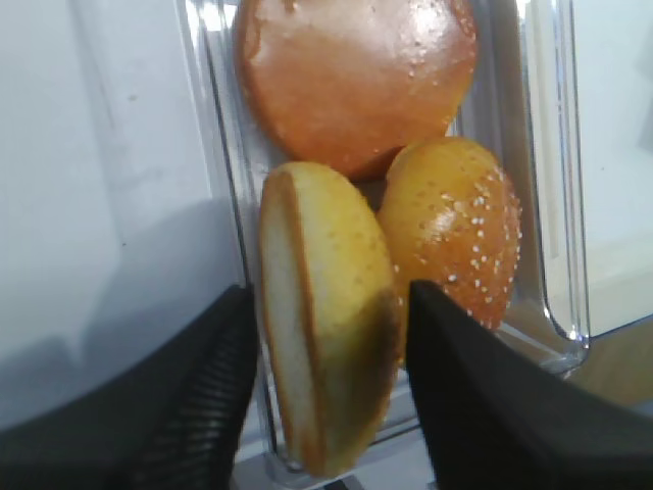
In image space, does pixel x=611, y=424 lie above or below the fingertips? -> Pixel x=611, y=424 appears below the fingertips in the frame.
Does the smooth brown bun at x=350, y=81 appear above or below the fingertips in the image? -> The smooth brown bun at x=350, y=81 appears above the fingertips in the image.
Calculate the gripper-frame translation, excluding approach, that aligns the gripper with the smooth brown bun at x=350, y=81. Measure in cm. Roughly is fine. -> 1 cm to the right and 5 cm up, then it's aligned.
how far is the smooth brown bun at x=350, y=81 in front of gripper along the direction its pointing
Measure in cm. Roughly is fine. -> Roughly 8 cm.
